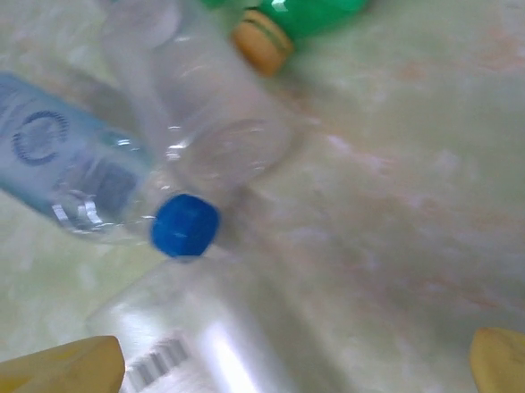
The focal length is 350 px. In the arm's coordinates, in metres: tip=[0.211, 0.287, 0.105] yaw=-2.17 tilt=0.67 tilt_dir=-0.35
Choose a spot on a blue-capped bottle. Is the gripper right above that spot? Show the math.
Blue-capped bottle: pixel (74, 168)
Spot straight below the gripper: (328, 318)
Offset right in the picture ≈ -0.109 m
Offset up in the picture ≈ 0.072 m
Picture right, in the arm's axes = (cos(yaw), sin(yaw)) = (cos(-2.17), sin(-2.17)) = (-0.564, -0.826)
Picture up, in the arm's axes = (-sin(yaw), cos(yaw)) = (0.826, -0.564)
Move = offset right · picture right + offset up · picture up = -0.109 · (-0.564, -0.826) + 0.072 · (0.826, -0.564) = (0.121, 0.049) m
New position = tip + move = (0.211, 0.287) + (0.121, 0.049) = (0.332, 0.336) m
Distance to move = √(0.121² + 0.049²) = 0.131 m
Lined up (within 0.02 m)? 0.131 ≥ 0.02, so no
